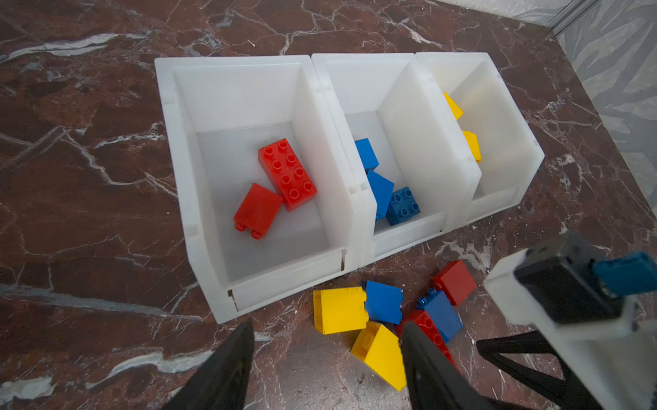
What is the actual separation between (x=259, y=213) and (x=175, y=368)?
0.130 m

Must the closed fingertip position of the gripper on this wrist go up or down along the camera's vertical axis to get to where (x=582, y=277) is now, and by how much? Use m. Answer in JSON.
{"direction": "up", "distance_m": 0.019}

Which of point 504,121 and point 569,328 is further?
point 504,121

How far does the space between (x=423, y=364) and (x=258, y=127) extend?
0.810ft

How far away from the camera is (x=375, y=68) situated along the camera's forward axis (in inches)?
9.34

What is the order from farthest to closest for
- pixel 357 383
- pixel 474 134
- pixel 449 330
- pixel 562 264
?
pixel 474 134 → pixel 449 330 → pixel 357 383 → pixel 562 264

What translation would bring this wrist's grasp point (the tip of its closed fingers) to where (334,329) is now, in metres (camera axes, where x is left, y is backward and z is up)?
(-0.006, -0.096, -0.046)

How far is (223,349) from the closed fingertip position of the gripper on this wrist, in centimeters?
3.9

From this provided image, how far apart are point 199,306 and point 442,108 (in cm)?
28.7

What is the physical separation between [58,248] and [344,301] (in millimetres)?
231

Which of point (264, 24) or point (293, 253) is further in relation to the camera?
point (264, 24)

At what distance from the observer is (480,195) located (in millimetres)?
322

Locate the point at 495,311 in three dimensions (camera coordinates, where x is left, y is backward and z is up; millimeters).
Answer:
(-201, -276, -121)

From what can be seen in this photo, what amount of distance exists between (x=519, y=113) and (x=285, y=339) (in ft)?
1.138

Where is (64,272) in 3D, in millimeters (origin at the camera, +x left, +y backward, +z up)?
(203, -177, -50)

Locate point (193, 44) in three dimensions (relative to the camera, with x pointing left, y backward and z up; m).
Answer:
(0.157, -0.269, 0.174)

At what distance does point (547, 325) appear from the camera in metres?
0.119

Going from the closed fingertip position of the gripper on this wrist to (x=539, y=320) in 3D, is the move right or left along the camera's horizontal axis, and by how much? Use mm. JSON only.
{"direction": "right", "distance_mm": 112}

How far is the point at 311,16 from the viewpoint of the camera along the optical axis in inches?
13.34

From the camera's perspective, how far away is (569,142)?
1.421 feet

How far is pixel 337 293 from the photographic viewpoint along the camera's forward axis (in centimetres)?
19.9

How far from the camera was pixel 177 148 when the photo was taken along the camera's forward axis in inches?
5.99

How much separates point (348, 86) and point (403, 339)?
23.1 centimetres

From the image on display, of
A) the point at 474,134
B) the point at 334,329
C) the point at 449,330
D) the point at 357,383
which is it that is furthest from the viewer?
the point at 474,134

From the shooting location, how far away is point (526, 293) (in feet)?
0.398

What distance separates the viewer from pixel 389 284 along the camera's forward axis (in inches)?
9.80
